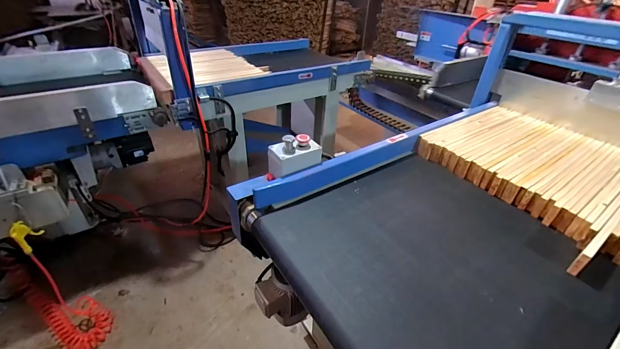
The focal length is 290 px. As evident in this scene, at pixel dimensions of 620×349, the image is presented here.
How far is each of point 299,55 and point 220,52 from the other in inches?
24.78

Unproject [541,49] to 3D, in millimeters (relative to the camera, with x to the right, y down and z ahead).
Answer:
(1319, -713, 1670)

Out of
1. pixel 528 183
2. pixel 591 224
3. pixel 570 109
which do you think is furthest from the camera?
pixel 570 109

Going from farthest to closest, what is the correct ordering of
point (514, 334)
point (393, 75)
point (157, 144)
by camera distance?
point (157, 144)
point (393, 75)
point (514, 334)

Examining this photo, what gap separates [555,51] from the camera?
161.4 cm

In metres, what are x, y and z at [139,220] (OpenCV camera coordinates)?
(-1.078, 0.292, 1.855)

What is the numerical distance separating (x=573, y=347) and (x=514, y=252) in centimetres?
19.7

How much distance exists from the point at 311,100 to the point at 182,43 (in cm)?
97.7

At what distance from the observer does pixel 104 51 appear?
64.16 inches

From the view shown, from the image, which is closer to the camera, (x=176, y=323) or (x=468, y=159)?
(x=468, y=159)

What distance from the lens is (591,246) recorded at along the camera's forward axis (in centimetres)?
60.0

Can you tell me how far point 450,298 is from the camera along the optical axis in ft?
1.806

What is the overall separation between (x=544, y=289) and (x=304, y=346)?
102.2 centimetres

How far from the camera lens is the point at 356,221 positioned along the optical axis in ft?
2.329

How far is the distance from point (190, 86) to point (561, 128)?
4.488ft

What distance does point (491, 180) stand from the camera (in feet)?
2.648

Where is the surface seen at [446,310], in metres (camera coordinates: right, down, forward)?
(0.248, 0.248, 0.534)

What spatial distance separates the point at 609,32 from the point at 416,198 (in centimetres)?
80.7

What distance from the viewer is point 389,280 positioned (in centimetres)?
58.4

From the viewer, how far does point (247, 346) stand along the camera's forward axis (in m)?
1.291

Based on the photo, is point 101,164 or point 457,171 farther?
point 101,164

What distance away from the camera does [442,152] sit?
910 mm
